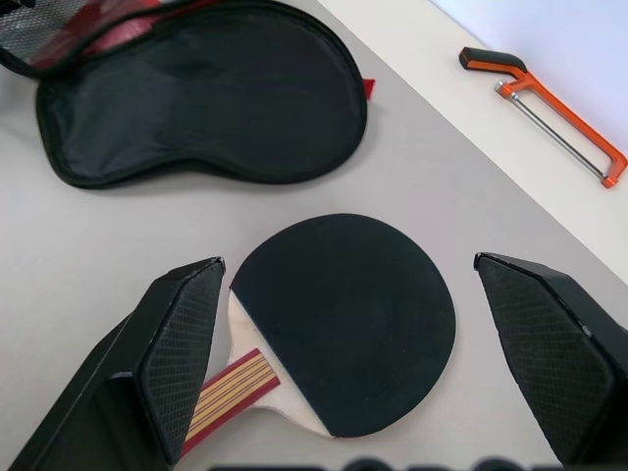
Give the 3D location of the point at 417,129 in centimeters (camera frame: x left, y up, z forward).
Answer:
(-10.8, 10.5, 38.5)

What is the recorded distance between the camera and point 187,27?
1.089ft

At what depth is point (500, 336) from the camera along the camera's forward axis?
3.76 inches

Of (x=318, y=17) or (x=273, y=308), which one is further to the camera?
(x=318, y=17)

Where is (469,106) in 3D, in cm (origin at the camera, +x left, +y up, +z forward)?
(-18.1, 14.5, 43.6)

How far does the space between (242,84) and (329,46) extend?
3.85 inches

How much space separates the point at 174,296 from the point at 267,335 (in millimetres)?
167

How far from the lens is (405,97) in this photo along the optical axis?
40.7 cm

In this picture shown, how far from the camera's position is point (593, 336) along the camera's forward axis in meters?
0.06

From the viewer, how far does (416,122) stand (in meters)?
0.39

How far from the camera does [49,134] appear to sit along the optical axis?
0.935 ft

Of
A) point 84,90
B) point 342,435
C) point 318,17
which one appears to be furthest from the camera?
point 318,17

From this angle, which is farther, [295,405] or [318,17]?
[318,17]

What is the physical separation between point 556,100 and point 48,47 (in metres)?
0.54

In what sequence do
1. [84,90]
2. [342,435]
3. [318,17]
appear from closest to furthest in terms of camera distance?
[342,435] < [84,90] < [318,17]

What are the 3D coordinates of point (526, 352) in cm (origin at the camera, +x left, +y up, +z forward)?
(-4.7, -2.5, 8.3)

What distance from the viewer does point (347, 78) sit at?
1.213ft

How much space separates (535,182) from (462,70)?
17.5 centimetres

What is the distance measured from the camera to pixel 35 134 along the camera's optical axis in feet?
0.94

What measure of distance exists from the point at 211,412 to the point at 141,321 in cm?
15.3

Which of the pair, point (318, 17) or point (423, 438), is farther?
point (318, 17)

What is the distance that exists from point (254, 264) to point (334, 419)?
10.6 centimetres

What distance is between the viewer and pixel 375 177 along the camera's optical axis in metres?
0.34
